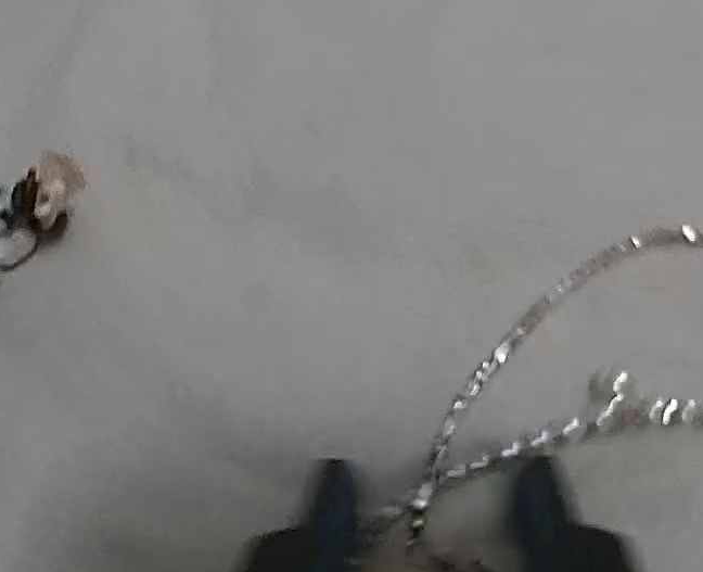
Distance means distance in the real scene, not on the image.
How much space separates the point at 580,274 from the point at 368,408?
0.165ft

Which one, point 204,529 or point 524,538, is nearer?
point 524,538

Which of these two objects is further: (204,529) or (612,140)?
(612,140)

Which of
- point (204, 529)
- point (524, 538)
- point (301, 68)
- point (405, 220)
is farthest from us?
point (301, 68)

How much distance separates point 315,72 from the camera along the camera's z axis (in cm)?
17.4

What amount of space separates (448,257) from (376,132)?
4.1cm

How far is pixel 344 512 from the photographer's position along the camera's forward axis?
103 millimetres

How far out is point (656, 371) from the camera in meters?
0.12

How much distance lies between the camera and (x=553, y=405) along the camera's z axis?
11.6 centimetres

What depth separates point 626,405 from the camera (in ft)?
0.37

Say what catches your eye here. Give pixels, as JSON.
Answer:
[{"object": "silver chain necklace", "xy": [621, 410]}]

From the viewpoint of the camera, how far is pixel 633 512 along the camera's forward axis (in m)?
0.10

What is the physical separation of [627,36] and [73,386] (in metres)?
0.17

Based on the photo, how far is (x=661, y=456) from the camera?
0.11m

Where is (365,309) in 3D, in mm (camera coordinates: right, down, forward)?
(3, 5, 132)

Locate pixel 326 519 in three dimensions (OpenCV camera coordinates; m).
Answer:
(-0.004, 0.035, 0.098)

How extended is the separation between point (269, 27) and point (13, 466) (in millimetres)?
139

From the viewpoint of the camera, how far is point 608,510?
4.08 inches
